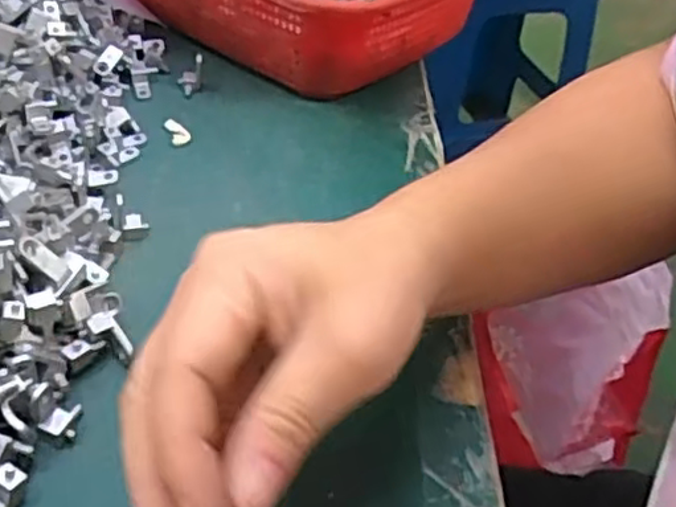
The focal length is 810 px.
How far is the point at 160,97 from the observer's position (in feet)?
1.519

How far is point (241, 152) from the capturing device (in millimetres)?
437

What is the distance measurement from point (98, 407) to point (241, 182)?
0.499ft

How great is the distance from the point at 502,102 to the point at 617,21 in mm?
777

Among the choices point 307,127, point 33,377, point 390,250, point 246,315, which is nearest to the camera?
point 246,315

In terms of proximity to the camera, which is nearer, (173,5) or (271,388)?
(271,388)

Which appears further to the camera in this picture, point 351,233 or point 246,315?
point 351,233

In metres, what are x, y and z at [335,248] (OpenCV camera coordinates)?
(-0.001, -0.002, 0.255)

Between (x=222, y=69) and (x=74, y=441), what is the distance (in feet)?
0.886

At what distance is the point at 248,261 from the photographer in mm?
239

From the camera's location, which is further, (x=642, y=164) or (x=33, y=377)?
(x=642, y=164)

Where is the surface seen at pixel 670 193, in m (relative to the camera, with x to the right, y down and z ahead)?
(0.136, -0.026, 0.344)

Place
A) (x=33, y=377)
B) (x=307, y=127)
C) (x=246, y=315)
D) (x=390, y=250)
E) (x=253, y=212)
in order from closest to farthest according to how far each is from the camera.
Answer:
(x=246, y=315)
(x=390, y=250)
(x=33, y=377)
(x=253, y=212)
(x=307, y=127)

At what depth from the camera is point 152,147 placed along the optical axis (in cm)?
42.8

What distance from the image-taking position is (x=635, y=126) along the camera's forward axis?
33.2 centimetres

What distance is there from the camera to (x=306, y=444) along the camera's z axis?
0.235 meters

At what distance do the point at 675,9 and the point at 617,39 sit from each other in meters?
0.224

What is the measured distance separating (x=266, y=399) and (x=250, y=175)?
205 mm

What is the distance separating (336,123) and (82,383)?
223 mm

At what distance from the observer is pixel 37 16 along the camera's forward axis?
0.412 m

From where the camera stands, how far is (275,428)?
0.234 meters

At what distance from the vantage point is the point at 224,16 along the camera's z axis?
0.475 metres

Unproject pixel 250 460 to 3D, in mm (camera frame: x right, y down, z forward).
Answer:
(-25, 56, 230)
